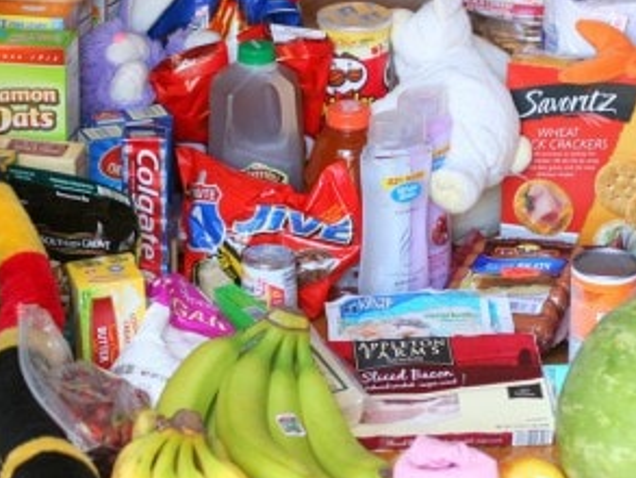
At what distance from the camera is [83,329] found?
8.65ft

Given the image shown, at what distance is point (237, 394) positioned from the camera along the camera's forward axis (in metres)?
2.37

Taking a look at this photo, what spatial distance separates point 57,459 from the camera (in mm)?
2088

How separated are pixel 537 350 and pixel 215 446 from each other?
57 centimetres

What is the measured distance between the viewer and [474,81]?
288 centimetres

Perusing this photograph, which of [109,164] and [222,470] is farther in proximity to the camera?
[109,164]

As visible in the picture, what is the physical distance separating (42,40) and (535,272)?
2.46 feet

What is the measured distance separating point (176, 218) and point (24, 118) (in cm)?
25

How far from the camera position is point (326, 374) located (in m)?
2.54

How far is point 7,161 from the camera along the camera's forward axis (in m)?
2.84

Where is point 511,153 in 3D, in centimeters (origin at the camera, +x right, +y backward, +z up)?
(26, -290, 12)

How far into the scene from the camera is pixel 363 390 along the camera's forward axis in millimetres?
2570

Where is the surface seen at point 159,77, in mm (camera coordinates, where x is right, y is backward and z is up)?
(-228, -3047, 232)

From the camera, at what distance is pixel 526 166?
2927mm

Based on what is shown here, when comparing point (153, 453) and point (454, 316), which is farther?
point (454, 316)

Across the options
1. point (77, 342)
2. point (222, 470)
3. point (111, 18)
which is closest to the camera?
point (222, 470)

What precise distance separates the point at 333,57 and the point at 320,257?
0.34 meters

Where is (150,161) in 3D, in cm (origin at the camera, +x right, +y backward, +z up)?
(-23, -286, 10)

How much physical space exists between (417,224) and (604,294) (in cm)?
34

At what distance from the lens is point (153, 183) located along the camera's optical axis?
9.42ft

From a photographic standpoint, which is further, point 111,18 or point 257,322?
point 111,18

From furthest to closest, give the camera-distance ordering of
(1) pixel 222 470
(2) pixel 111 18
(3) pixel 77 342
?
(2) pixel 111 18, (3) pixel 77 342, (1) pixel 222 470

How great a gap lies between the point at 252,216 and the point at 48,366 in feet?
1.77
